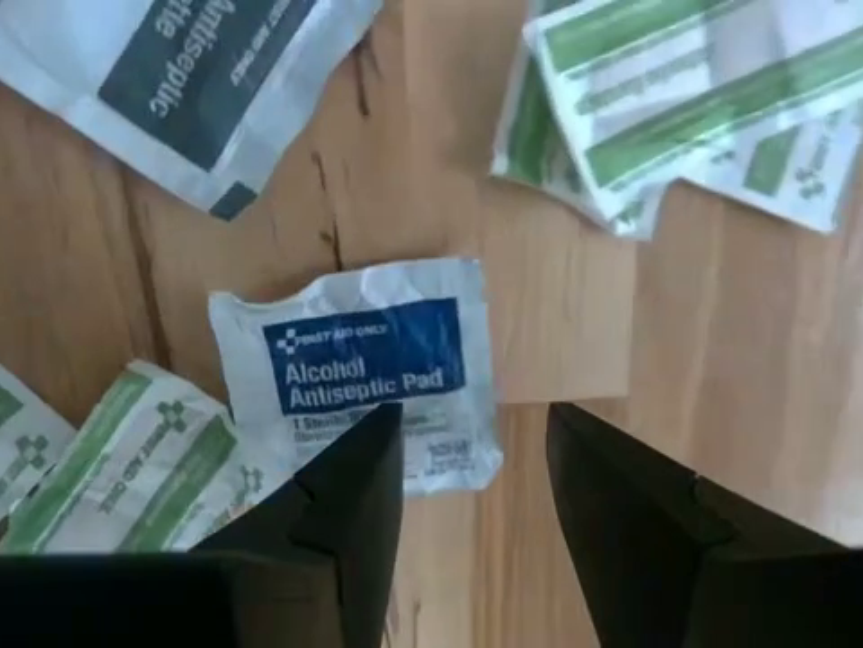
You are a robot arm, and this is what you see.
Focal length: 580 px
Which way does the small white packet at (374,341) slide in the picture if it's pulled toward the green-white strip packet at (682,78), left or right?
right

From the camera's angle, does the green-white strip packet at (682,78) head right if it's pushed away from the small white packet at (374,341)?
yes

